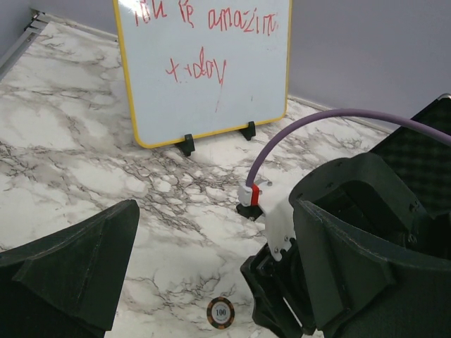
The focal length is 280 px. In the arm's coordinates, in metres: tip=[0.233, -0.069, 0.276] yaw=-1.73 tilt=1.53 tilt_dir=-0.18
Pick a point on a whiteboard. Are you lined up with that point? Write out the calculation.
Whiteboard: at (206, 63)
Going straight down, the gripper lands at: (148, 306)
Error right in the image ≈ 0.020 m
Error up in the image ≈ 0.362 m
Image right, in the arm's axes = (cos(yaw), sin(yaw)) = (cos(-1.73), sin(-1.73)) = (-0.159, -0.987)
Image up, in the arm's axes = (-sin(yaw), cos(yaw)) = (0.987, -0.159)
Move = error right × image right + error up × image up = 0.020 × (-0.159, -0.987) + 0.362 × (0.987, -0.159) = (0.354, -0.077) m
New position = tip + move = (0.233, -0.069) + (0.354, -0.077) = (0.587, -0.146) m
Distance to move = √(0.354² + (-0.077)²) = 0.362 m
Lined up (within 0.02 m)? 0.362 ≥ 0.02, so no
